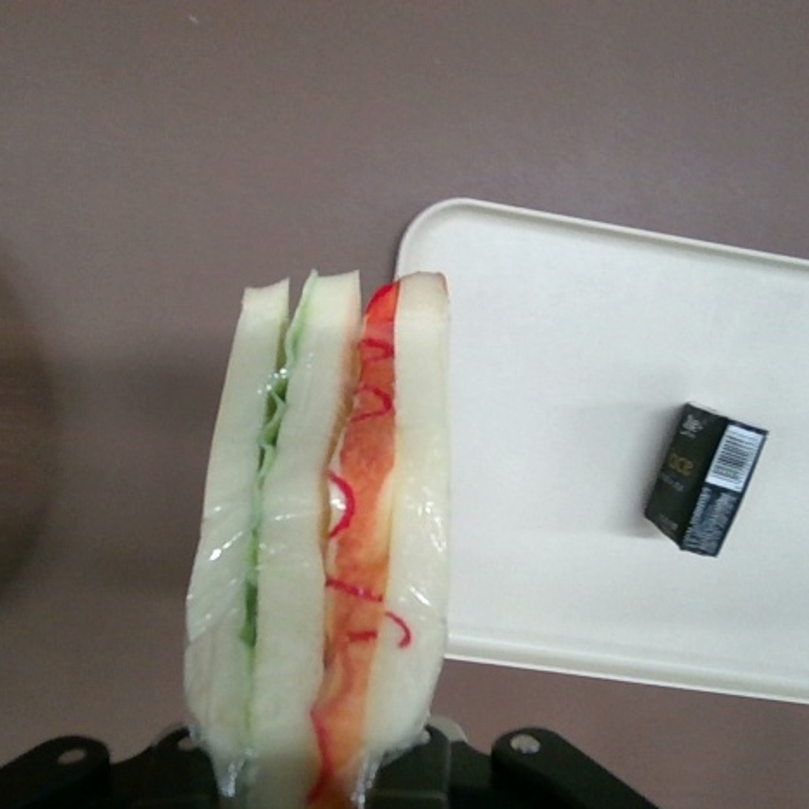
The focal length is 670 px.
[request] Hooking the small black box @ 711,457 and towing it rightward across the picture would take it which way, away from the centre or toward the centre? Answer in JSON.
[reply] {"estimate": "away from the centre"}
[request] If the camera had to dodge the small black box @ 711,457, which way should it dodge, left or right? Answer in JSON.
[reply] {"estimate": "left"}
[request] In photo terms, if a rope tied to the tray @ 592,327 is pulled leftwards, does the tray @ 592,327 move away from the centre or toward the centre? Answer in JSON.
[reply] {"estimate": "toward the centre"}
